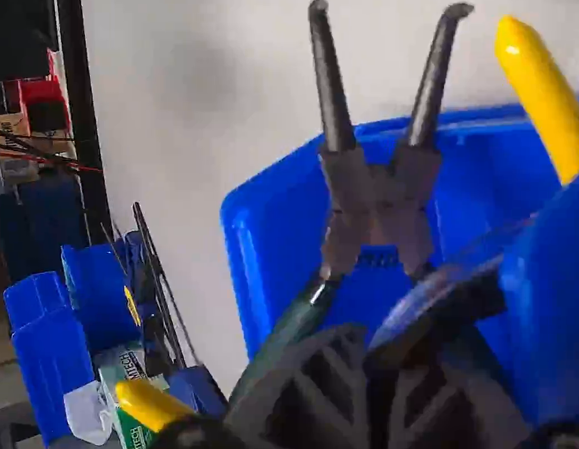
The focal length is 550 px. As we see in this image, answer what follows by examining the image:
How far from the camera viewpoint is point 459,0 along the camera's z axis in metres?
0.153

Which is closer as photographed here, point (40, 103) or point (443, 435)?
point (443, 435)

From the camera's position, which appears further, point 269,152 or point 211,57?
point 211,57

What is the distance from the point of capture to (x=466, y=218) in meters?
0.170

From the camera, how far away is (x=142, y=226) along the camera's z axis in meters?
0.605

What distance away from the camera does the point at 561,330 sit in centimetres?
7.9

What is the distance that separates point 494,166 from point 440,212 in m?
0.029

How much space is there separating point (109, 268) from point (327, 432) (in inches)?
26.90

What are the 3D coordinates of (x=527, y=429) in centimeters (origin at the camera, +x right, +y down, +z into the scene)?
(3.6, 3.2, 7.9)

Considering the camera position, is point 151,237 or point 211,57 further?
point 151,237

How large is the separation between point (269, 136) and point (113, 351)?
0.521 metres

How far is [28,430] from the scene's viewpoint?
30.79 inches

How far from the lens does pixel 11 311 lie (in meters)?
0.686

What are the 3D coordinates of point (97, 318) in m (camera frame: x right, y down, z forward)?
(-0.241, 0.119, 0.704)

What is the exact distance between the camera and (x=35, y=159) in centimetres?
94.3

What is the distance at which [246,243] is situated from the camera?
0.146 metres

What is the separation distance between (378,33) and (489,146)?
66mm
